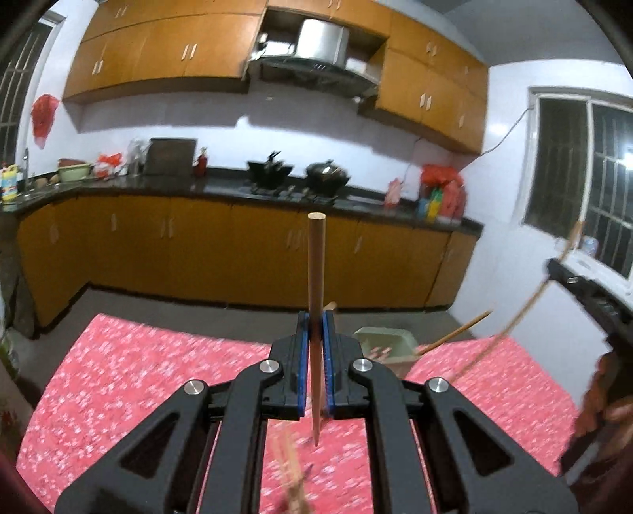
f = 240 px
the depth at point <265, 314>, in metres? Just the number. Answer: 1.584
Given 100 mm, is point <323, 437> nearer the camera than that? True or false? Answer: False
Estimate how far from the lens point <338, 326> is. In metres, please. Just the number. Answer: 1.599
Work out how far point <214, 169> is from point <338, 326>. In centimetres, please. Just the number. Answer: 146.8
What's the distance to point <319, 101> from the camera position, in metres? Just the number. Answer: 1.651
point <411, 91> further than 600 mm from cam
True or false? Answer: True
